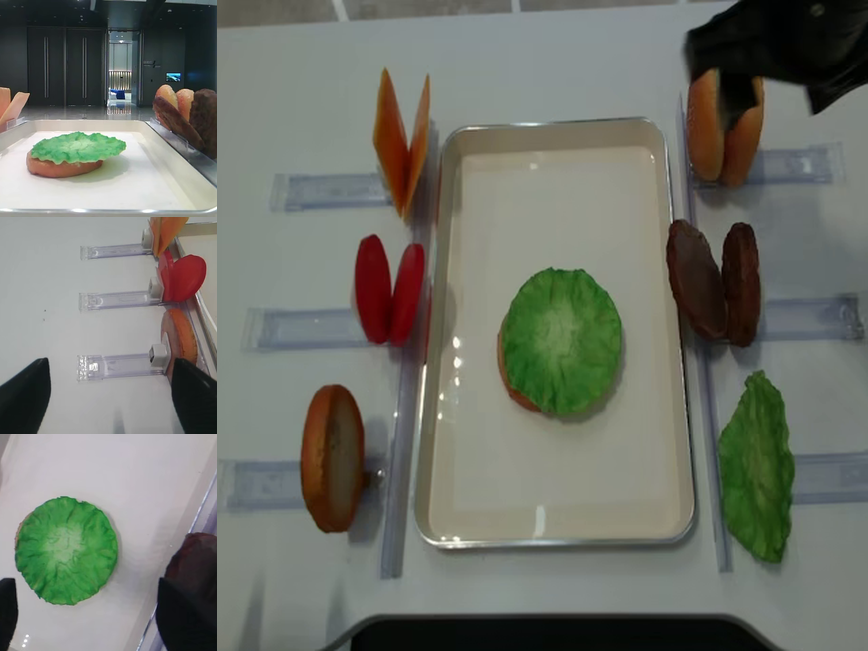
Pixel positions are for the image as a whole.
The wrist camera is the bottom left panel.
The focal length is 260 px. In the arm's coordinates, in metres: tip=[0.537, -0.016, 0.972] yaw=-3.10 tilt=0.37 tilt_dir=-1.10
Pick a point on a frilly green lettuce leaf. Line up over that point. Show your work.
Frilly green lettuce leaf: at (67, 550)
Where the gripper would land: (109, 557)
Offset right in the image ≈ -0.048 m
Offset up in the image ≈ 0.008 m
Image right, in the arm's axes = (cos(yaw), sin(yaw)) = (cos(-3.10), sin(-3.10)) = (-0.999, -0.042)
Image up, in the arm's axes = (-sin(yaw), cos(yaw)) = (0.042, -0.999)
Move = offset right × image right + offset up × image up = -0.048 × (-0.999, -0.042) + 0.008 × (0.042, -0.999) = (0.048, -0.006) m
Target = tip + move = (0.537, -0.016) + (0.048, -0.006) = (0.585, -0.022) m
Distance to move = √(0.048² + (-0.006)²) = 0.048 m
Lined up before moving (within 0.02 m)? 0.048 ≥ 0.02, so no
